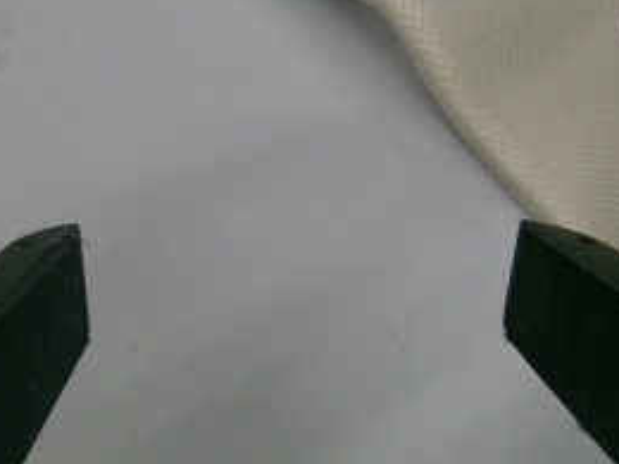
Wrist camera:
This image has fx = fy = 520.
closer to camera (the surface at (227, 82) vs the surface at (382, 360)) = surface at (382, 360)
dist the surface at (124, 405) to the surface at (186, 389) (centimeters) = 1.9
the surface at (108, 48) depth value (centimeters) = 23.2
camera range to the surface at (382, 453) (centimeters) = 14.6
